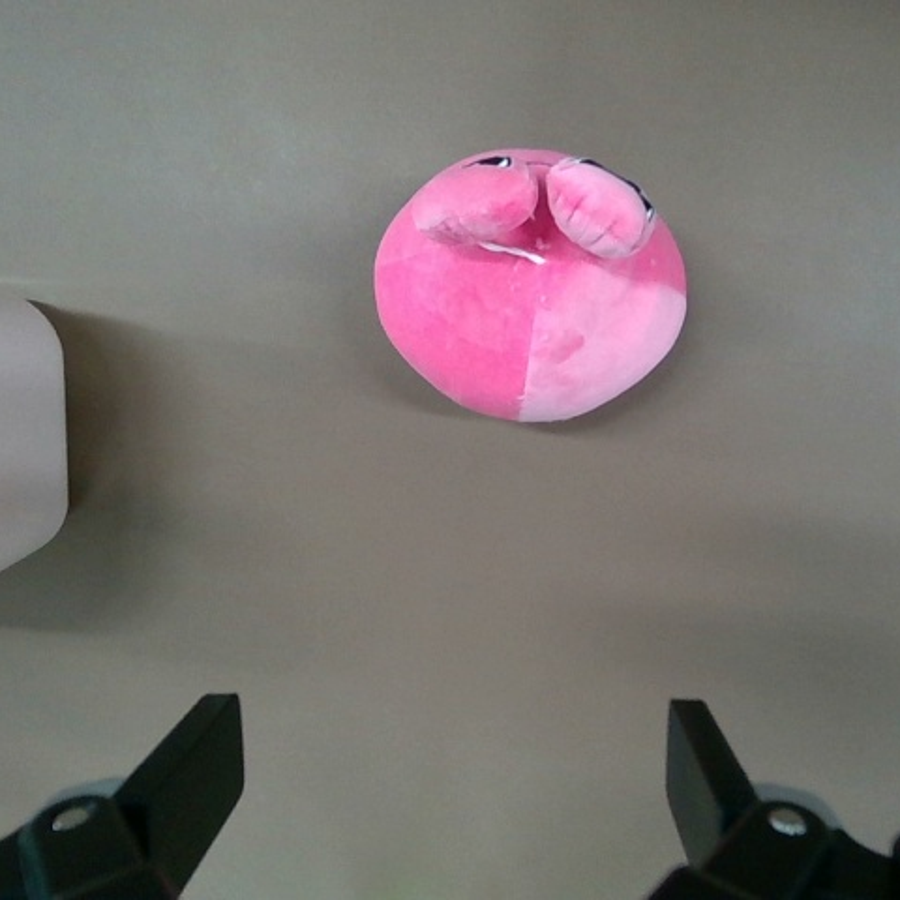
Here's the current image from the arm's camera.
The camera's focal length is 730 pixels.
width of the toy in scene (cm): 16.6
the toy camera distance (cm): 37.7
